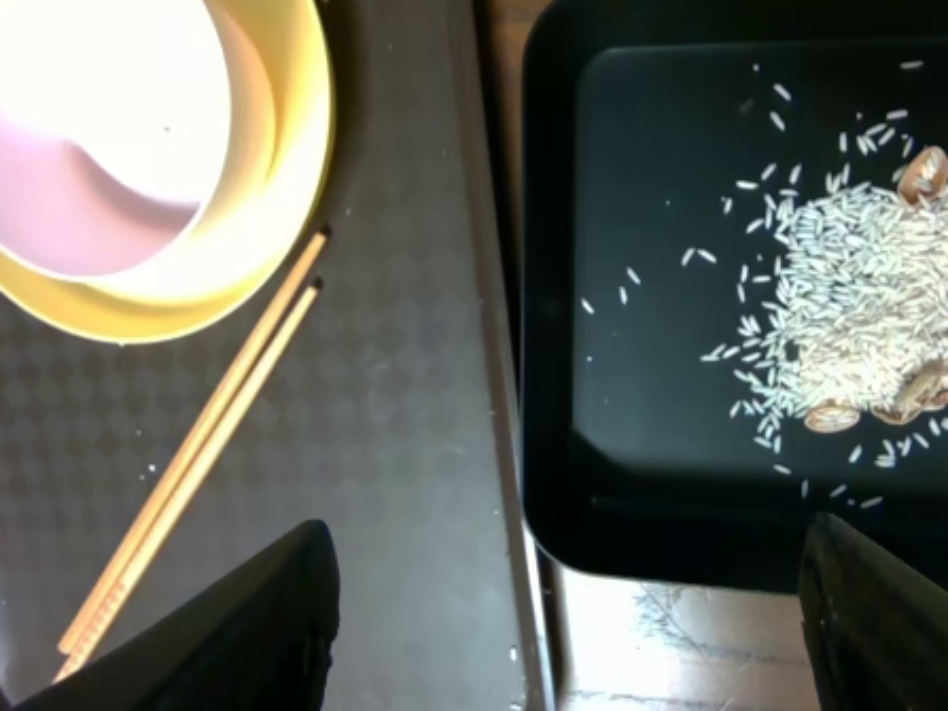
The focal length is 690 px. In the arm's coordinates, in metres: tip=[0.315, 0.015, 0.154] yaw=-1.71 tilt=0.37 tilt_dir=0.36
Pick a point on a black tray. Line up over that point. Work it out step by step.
Black tray: at (658, 499)
Going straight down, the gripper lands at: (638, 375)
Gap right in the image ≈ 0.009 m
Gap up in the image ≈ -0.047 m
Image right, in the arm's axes = (cos(yaw), sin(yaw)) = (cos(-1.71), sin(-1.71)) = (-0.139, -0.990)
Image up, in the arm's axes = (-sin(yaw), cos(yaw)) = (0.990, -0.139)
Move = gap right × image right + gap up × image up = 0.009 × (-0.139, -0.990) + (-0.047) × (0.990, -0.139) = (-0.048, -0.002) m
Goal = tip + move = (0.315, 0.015) + (-0.048, -0.002) = (0.267, 0.013) m
Length of the move = √((-0.048)² + (-0.002)²) = 0.048 m
Lined up before the move (within 0.02 m)? 0.048 ≥ 0.02, so no
